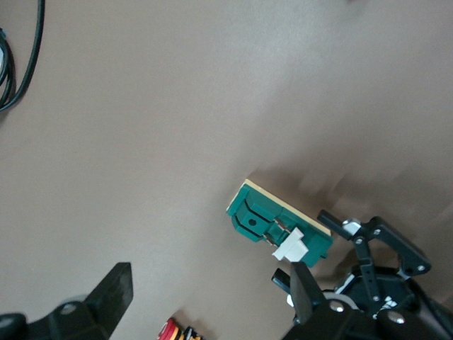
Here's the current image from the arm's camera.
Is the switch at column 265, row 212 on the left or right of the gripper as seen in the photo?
right
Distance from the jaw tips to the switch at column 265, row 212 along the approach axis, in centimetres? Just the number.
12.4
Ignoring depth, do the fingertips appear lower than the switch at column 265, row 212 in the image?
yes
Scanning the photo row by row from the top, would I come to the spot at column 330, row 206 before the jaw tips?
yes
